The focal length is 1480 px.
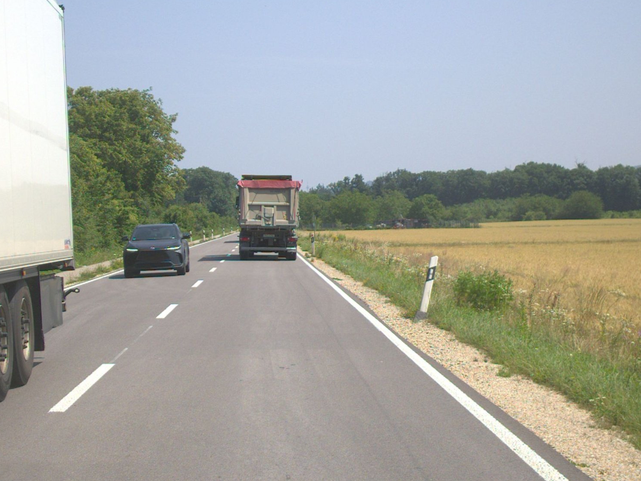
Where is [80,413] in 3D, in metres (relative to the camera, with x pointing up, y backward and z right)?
(-1.38, -11.87, -1.93)

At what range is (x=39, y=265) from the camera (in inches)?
533

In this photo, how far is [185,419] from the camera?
1147 cm

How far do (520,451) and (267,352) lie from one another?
774cm

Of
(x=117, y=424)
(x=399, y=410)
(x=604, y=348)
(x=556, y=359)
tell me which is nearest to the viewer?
(x=117, y=424)

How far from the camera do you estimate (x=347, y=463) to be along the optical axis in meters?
9.50

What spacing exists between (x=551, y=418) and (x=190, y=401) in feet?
10.1

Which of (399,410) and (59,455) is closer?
(59,455)

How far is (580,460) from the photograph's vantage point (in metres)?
9.87

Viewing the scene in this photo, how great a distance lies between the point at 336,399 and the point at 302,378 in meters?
1.76

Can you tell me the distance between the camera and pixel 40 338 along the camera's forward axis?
14058mm

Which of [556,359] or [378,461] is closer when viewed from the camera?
[378,461]

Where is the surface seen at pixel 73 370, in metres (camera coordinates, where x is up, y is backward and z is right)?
(-1.36, -15.51, -2.60)

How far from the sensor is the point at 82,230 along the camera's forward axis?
16632 mm

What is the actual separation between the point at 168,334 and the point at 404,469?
11236 mm

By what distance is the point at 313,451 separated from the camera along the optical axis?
10.0 m

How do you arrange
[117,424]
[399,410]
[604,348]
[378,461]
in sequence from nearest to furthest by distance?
[378,461] < [117,424] < [399,410] < [604,348]

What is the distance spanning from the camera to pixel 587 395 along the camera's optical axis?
13.4m

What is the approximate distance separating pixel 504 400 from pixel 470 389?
0.57m

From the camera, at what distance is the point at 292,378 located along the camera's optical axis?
1463cm

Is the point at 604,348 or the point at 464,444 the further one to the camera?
the point at 604,348

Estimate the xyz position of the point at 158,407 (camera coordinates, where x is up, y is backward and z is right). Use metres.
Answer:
(-1.38, -12.28, -1.35)

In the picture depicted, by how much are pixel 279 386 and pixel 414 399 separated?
1480 millimetres
